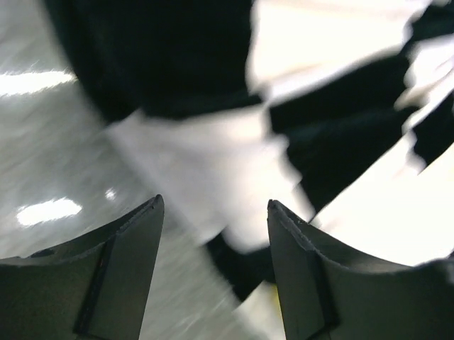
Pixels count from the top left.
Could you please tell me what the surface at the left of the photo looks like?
It is a grey, shiny surface with bright reflections of light on it.
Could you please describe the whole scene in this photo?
The photo is a blurry view of black and white material, which looks like fabric, lying on a shiny grey surface. Two dark gripper fingers reach in from the bottom edge, and a small patch of yellow shows near the one on the right. Bright reflections are visible on the grey surface at the left.
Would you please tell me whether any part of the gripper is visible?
Yes, two dark fingers are visible.
